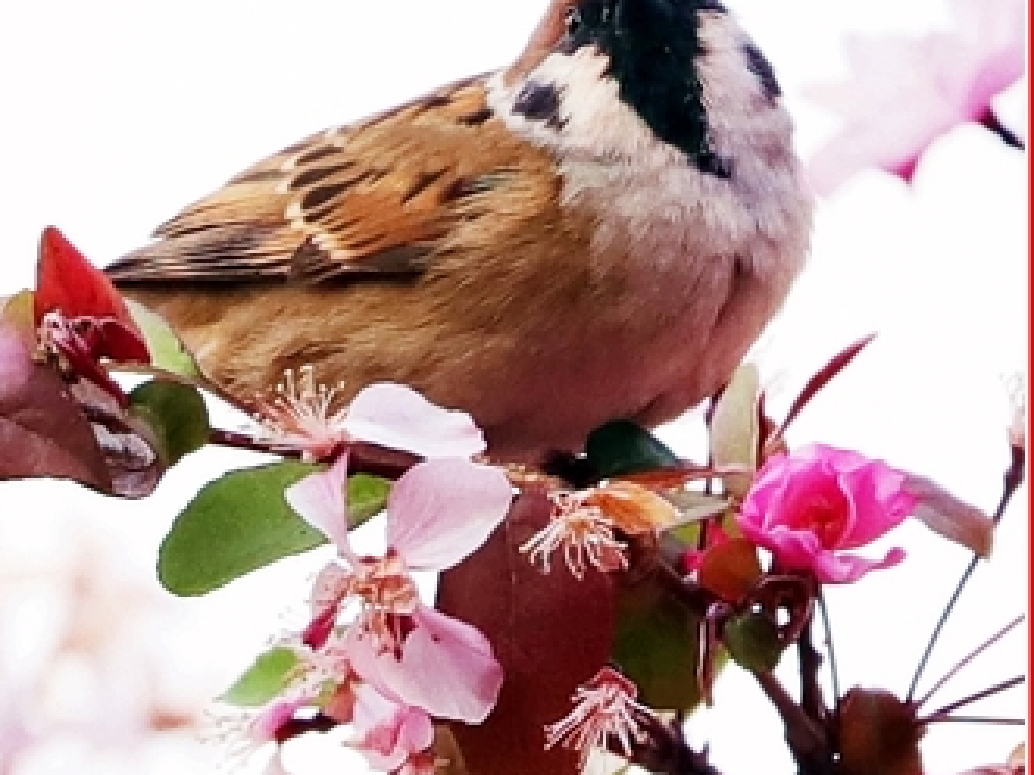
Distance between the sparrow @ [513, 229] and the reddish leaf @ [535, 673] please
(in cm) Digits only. 7.2
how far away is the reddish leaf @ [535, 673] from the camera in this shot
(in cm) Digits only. 58.4
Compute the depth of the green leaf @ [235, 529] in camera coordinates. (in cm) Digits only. 59.4
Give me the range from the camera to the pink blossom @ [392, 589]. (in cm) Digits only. 57.9
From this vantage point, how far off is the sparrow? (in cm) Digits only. 61.6
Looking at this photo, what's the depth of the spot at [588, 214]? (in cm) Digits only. 61.5
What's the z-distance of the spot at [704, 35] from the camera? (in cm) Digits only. 62.1
